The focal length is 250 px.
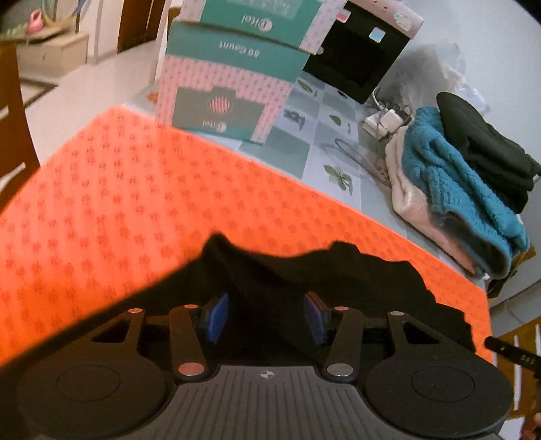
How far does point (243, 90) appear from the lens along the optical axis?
0.885 ft

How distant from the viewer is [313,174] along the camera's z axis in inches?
14.06

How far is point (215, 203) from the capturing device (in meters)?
0.264

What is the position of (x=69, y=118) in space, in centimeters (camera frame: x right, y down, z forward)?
(-130.8, -78.1, 116.4)

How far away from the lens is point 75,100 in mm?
1261

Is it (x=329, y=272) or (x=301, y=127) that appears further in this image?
(x=301, y=127)

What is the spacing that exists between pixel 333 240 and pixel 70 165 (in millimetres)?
326

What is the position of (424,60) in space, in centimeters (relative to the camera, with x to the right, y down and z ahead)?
(46.9, -52.1, 50.2)

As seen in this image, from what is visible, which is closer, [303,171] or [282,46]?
[282,46]

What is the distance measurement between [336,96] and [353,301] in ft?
1.914

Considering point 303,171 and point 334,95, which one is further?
point 334,95

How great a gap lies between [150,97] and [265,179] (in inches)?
9.02

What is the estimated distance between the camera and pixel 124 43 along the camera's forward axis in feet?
5.973

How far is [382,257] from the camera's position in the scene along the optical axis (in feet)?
1.048

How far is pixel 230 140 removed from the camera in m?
0.331

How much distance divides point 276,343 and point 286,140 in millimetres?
302

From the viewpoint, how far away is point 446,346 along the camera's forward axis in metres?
0.060

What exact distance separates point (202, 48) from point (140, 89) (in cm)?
184.0

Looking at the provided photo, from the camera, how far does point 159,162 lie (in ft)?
0.868

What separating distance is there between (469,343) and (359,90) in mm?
690

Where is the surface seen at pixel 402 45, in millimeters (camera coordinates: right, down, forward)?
(364, -511, 461)

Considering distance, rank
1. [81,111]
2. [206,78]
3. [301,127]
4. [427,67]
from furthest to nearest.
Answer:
[81,111] → [427,67] → [301,127] → [206,78]

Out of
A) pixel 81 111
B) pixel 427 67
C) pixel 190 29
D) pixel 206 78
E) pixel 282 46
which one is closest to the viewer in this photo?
pixel 190 29
